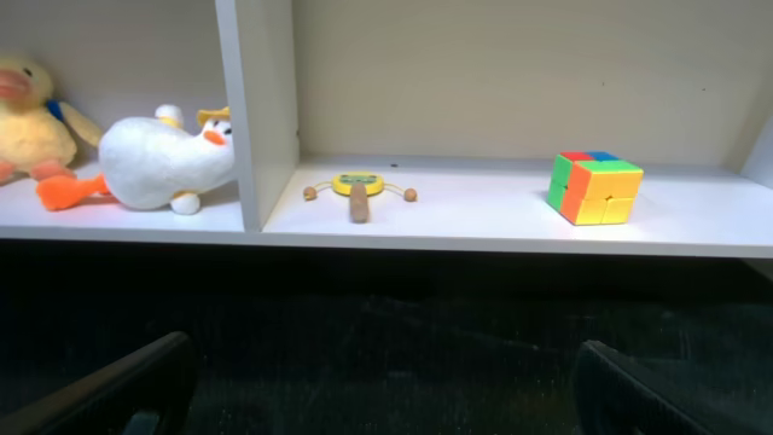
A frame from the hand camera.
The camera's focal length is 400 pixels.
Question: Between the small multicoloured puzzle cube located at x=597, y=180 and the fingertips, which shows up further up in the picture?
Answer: The small multicoloured puzzle cube located at x=597, y=180.

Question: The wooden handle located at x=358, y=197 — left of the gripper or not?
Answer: Yep.

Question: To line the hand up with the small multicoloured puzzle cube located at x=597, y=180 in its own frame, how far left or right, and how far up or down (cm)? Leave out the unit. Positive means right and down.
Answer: [16.8, 4.9]

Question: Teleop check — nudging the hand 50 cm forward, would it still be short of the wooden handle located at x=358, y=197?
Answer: Nope.

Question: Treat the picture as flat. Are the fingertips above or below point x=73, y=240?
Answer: Below.

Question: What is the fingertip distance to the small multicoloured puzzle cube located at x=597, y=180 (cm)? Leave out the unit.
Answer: 28.7

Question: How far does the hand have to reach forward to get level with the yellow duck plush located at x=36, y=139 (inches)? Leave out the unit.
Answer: 11.4

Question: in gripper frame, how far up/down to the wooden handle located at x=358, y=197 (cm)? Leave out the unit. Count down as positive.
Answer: 7.2

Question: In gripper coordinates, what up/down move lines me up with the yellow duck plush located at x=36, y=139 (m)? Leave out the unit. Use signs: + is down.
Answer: 0.035

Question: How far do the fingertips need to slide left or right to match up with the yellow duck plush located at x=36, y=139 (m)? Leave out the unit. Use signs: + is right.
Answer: -0.339

